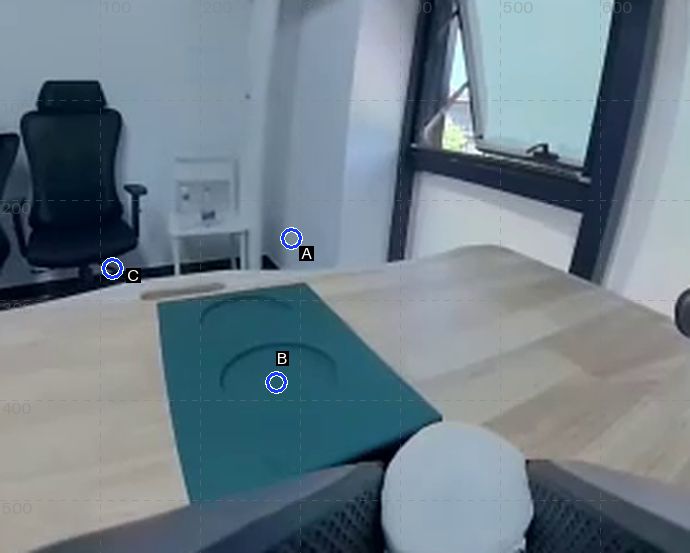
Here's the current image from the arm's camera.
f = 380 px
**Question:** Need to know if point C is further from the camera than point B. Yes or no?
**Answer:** yes

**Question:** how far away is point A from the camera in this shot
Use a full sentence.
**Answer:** From the lens, point A is about 2.23 m away.

